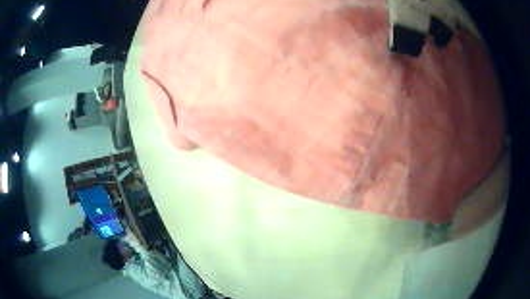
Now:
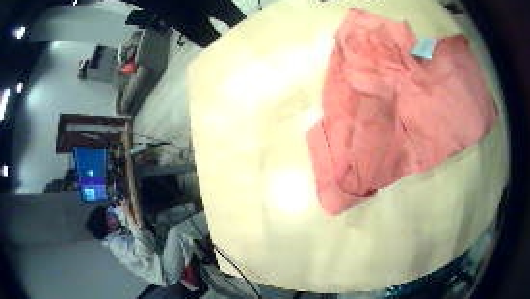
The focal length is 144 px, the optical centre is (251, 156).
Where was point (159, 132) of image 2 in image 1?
hidden
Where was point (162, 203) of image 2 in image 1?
hidden
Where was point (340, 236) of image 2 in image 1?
[284, 240]
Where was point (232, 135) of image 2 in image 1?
[144, 125]
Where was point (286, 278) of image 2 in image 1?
[250, 298]
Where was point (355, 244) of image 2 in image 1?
[325, 255]
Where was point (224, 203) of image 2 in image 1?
[164, 206]
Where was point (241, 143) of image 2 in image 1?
[149, 129]
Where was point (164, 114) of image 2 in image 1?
hidden
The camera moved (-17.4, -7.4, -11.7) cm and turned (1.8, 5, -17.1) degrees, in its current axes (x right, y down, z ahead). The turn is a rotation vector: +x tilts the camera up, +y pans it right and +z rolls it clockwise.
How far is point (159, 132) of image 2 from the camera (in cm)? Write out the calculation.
In image 1: hidden, so can't triangulate
Estimated depth ≈ 225.8 cm
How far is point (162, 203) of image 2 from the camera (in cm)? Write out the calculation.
In image 1: hidden, so can't triangulate
Estimated depth ≈ 166.0 cm
